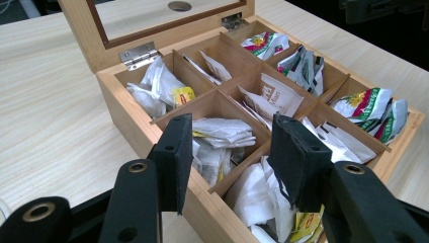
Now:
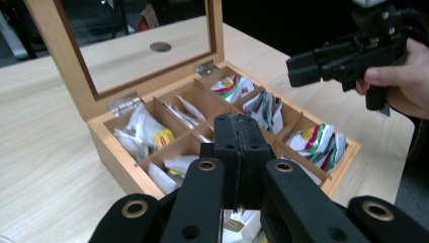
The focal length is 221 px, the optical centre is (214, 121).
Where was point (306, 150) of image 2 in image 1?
[354, 117]
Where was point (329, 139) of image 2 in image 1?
[385, 105]
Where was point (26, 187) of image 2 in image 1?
[34, 146]
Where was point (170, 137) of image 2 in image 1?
[191, 95]
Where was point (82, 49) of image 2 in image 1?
out of view
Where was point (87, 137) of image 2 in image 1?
[99, 96]
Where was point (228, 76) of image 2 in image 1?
[258, 33]
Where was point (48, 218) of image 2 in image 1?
[56, 179]
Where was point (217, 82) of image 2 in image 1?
[245, 39]
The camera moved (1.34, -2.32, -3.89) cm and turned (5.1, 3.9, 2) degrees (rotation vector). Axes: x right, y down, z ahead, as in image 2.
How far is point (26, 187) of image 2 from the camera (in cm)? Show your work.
Match in image 1: (34, 146)
Lens distortion: small
Without the rotation = (34, 146) rotated by (-5.1, -3.9, -2) degrees = (6, 175)
Parallax in x = 6 − 26 = -20 px
Pixels from centre = 6 − 214 = -208 px
Depth = (focal length × move right − pixels from centre × move ahead) ÷ parallax = (221 × 1.34 − (-208) × (-3.89)) ÷ (-20) = (296.14 − 809.12) ÷ (-20) = -512.98 ÷ (-20) = 25.6 cm
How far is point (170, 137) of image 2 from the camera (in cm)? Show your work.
Match in image 1: (191, 95)
Lens distortion: small
Without the rotation = (191, 95) rotated by (-5.1, -3.9, -2) degrees = (175, 116)
Parallax in y = 116 − 137 = -21 px
Pixels from centre = 116 − 121 = -5 px
Depth = (focal length × move down − pixels from centre × move ahead) ÷ parallax = (221 × (-2.32) − (-5) × (-3.89)) ÷ (-21) = (-512.72 − 19.45) ÷ (-21) = -532.17 ÷ (-21) = 25.3 cm
